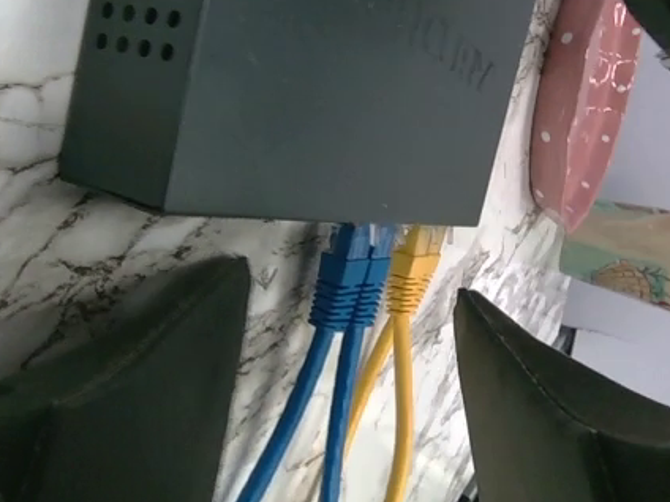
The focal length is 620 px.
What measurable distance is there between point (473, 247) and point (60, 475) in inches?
10.63

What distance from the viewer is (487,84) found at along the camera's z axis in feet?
0.639

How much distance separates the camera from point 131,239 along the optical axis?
0.124 m

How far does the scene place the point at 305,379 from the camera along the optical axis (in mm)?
178

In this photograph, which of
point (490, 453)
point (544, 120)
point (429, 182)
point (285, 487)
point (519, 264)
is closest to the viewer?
point (490, 453)

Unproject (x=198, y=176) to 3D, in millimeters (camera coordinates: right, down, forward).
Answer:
(-21, -12, 97)

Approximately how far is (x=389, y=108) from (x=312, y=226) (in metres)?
0.048

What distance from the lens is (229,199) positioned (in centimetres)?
10.5

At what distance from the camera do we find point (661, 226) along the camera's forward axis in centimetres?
47.8

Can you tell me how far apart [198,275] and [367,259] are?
6.2 centimetres

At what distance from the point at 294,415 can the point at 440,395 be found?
0.176 metres

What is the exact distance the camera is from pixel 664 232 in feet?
1.560

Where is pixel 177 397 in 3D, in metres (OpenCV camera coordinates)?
(-0.025, 0.023, 0.102)

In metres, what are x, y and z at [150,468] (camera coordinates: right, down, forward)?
(-0.027, 0.032, 0.093)

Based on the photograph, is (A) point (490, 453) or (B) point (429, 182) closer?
(A) point (490, 453)

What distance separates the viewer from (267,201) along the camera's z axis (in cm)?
11.4

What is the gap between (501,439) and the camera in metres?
0.105

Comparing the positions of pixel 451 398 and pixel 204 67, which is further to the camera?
pixel 451 398

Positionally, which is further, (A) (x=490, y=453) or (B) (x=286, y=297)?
(B) (x=286, y=297)

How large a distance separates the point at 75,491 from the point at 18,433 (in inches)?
0.62

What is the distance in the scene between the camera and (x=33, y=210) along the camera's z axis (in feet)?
0.342

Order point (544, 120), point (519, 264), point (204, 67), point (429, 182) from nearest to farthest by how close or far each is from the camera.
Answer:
point (204, 67)
point (429, 182)
point (544, 120)
point (519, 264)

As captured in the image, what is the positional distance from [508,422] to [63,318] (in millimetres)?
81
